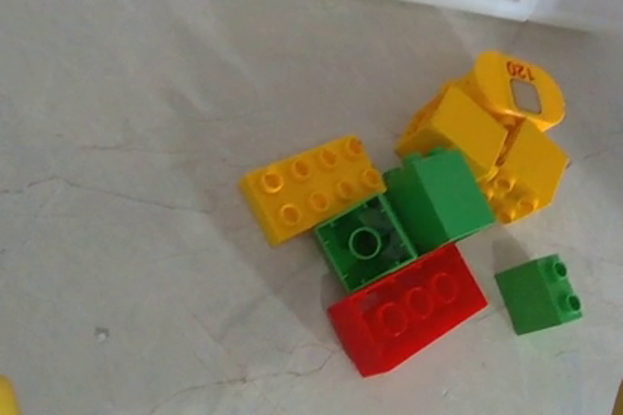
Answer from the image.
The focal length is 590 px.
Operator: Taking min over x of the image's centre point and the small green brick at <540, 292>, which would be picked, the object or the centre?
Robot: the centre
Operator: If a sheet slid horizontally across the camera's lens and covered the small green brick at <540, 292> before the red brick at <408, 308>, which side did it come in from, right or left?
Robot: right
